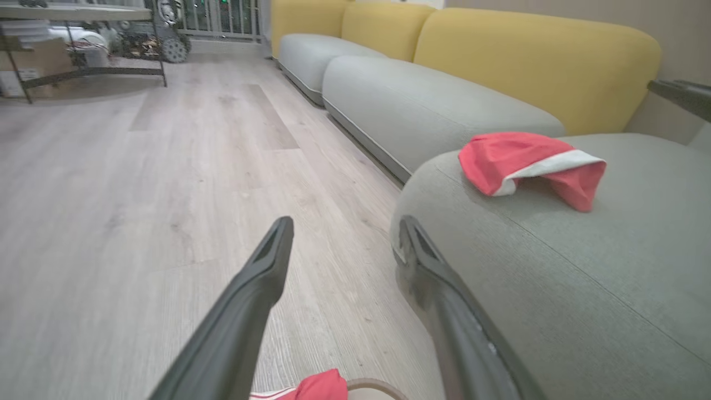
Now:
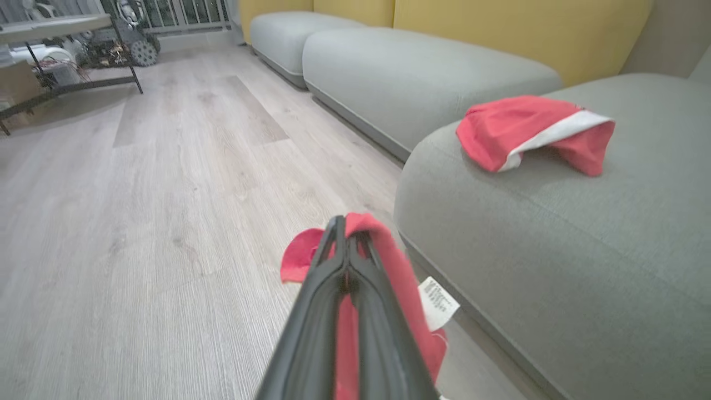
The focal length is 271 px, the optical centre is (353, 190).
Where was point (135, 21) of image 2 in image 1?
[172, 20]
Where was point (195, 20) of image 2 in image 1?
[229, 29]
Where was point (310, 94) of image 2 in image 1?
[325, 112]
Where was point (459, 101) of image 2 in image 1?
[465, 133]
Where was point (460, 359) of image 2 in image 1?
[436, 383]
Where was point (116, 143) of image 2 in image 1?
[132, 127]
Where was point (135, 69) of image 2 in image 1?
[164, 64]
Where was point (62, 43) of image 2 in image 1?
[99, 29]
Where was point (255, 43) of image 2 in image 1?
[281, 58]
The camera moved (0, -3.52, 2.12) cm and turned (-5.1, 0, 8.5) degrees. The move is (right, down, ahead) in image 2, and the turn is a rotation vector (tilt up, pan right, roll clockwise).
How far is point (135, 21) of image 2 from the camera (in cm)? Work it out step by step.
Match in image 1: (172, 20)
Lens distortion: too large to triangulate
Depth ≈ 230.8 cm
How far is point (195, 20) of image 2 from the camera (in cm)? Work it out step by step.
Match in image 1: (229, 29)
Lens distortion: small
With the camera's turn undone = (229, 29) rotated by (5.1, 0, -8.5) degrees = (196, 16)
Disparity in y = 16 - 20 = -4 px, too small to triangulate
Depth ≈ 307.4 cm
